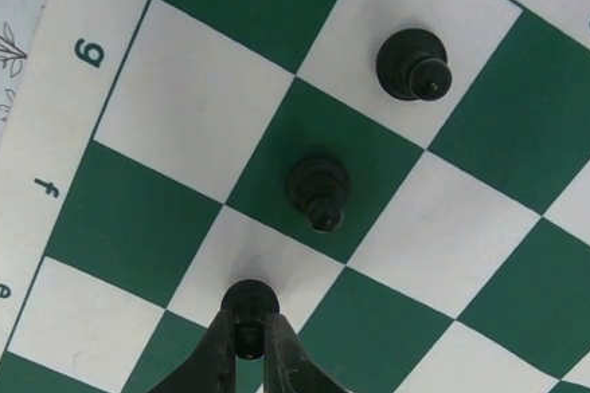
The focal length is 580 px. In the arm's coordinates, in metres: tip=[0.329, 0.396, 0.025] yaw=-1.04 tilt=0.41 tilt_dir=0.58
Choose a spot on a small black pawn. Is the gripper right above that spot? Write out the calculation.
Small black pawn: at (250, 302)
Where the gripper would land: (252, 309)
Error right in the picture ≈ -0.001 m
Error up in the picture ≈ 0.002 m
Picture right, in the arm's axes = (cos(yaw), sin(yaw)) = (cos(-1.04), sin(-1.04)) = (0.506, -0.862)
Picture up, in the arm's axes = (-sin(yaw), cos(yaw)) = (0.862, 0.506)
Move = error right · picture right + error up · picture up = -0.001 · (0.506, -0.862) + 0.002 · (0.862, 0.506) = (0.001, 0.002) m
Target = tip + move = (0.329, 0.396) + (0.001, 0.002) = (0.330, 0.398) m
Distance to move = √(0.001² + 0.002²) = 0.002 m
Lined up (within 0.02 m)? 0.002 < 0.02, so yes
